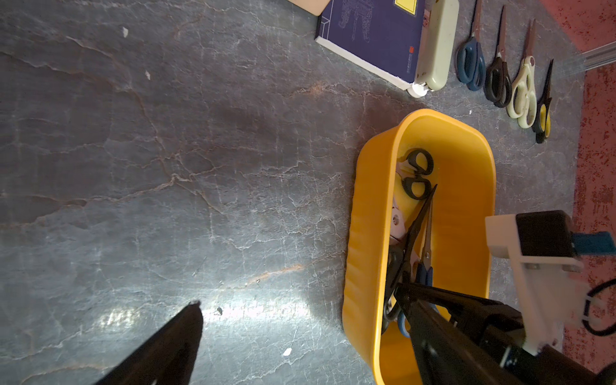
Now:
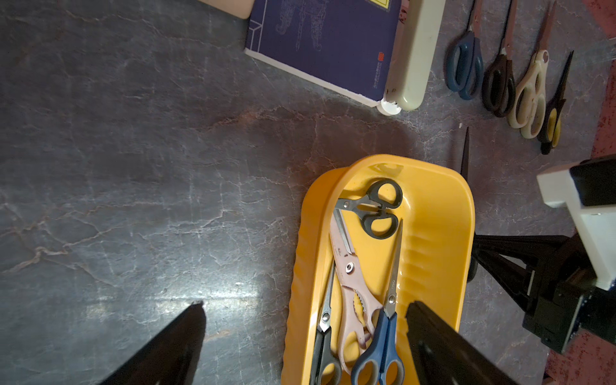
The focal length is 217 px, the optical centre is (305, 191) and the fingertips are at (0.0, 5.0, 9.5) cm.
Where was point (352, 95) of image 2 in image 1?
[390, 77]
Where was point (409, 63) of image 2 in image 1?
[436, 52]
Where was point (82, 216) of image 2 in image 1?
[203, 152]
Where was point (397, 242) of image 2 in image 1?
[429, 205]
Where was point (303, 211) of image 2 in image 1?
[357, 167]
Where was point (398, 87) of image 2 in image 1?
[428, 71]
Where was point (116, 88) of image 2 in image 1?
[231, 59]
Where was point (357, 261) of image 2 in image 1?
[400, 215]
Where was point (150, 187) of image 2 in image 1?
[250, 136]
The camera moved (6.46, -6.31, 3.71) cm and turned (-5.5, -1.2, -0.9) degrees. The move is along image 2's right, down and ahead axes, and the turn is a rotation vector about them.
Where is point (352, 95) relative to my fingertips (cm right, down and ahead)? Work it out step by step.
In image 1: (390, 77)
Lens distortion: small
Corrected for the turn = (390, 77) rotated by (5.5, 1.2, 0.9) degrees = (403, 49)
Shift in x = 403 − 352 = 51 px
Pixels from centre = 403 − 305 = 98 px
Depth = (focal length × move right − pixels from centre × move ahead) / shift = (217 × 6.46 − 98 × 3.71) / 51 = (1401.82 − 363.58) / 51 = 1038.24 / 51 = 20.4 cm
Right of the camera ≈ 4.4 cm
Down from the camera ≈ -8.5 cm
From the fingertips = (right, down, depth) − fingertips = (4.4, -8.5, 20.4) − (0.0, 5.0, 9.5) = (4.4, -13.5, 10.9) cm
Between the fingers? no
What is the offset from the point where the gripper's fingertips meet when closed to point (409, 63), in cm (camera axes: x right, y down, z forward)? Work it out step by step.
In image 1: (436, 52)
Lens distortion: small
Corrected for the turn = (436, 52) rotated by (5.5, 1.2, 0.9) degrees = (454, 21)
Shift in x = 454 − 409 = 45 px
Pixels from centre = 454 − 305 = 149 px
Depth = (focal length × move right − pixels from centre × move ahead) / shift = (217 × 6.46 − 149 × 3.71) / 45 = (1401.82 − 552.79) / 45 = 849.03 / 45 = 18.9 cm
Right of the camera ≈ 9.0 cm
Down from the camera ≈ -10.5 cm
From the fingertips = (right, down, depth) − fingertips = (9.0, -10.5, 18.9) − (0.0, 5.0, 9.5) = (9.0, -15.5, 9.4) cm
Between the fingers? no
